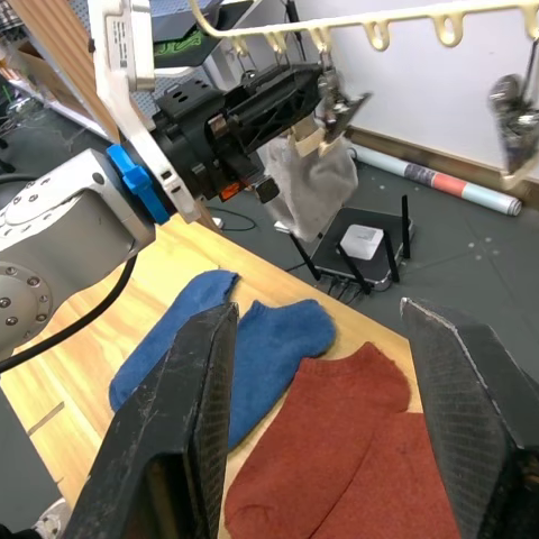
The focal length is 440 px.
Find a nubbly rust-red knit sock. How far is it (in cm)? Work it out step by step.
Location: (302, 465)
Opposite edges: (274, 420), (352, 477)
Size in pixels = sqrt((352 - 274)^2 + (477 - 420)^2) = 97 px
Real size ≈ 7.3 cm
Distance = focal length * real size / size in pixels = 440 * 7.3 / 97 = 33.1 cm
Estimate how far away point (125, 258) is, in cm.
23.8
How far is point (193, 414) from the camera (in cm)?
6.3
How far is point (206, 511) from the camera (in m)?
0.07
